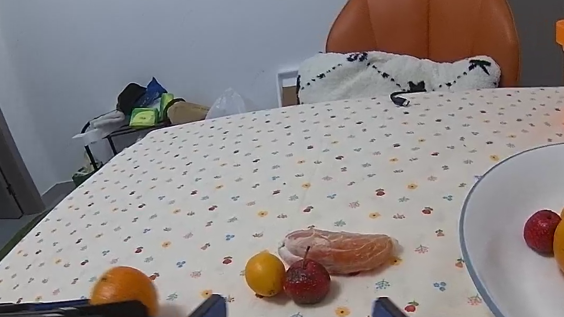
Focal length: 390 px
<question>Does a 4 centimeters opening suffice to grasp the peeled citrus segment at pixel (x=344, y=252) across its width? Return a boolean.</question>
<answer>true</answer>
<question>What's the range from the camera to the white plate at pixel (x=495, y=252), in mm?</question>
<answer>I'd say 185 millimeters.</answer>
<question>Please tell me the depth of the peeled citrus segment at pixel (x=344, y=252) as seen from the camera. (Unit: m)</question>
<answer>About 0.221 meters.</answer>
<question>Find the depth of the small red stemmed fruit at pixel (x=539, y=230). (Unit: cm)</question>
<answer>It's roughly 18.8 centimeters from the lens.</answer>
